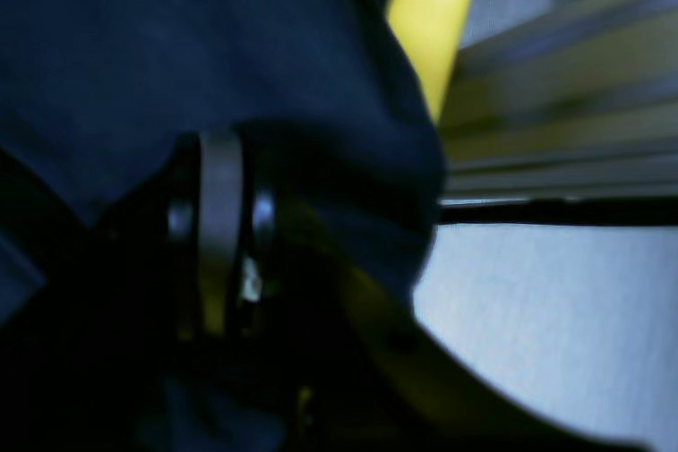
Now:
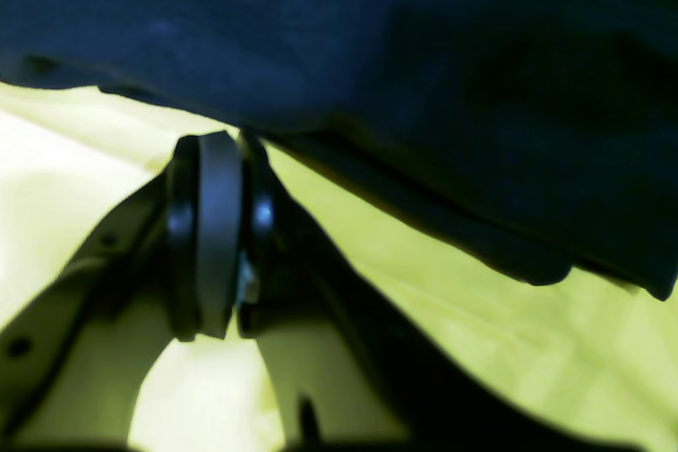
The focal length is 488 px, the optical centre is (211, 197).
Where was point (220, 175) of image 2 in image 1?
moved
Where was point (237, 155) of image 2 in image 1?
on the gripper
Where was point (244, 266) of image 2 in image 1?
on the gripper
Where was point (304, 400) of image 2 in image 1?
on the gripper
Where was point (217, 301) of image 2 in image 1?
on the gripper
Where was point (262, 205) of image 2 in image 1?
on the gripper
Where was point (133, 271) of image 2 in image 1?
on the gripper
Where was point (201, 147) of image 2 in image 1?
on the gripper
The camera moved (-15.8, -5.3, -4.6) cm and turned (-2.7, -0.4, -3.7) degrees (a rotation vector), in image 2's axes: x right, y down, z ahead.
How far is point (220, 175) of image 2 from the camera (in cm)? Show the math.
Match in image 1: it moved, so can't triangulate
Depth: about 9.5 cm
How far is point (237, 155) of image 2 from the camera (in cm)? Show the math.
Match in image 1: it moves with the camera, so can't triangulate
Depth: about 9.9 cm
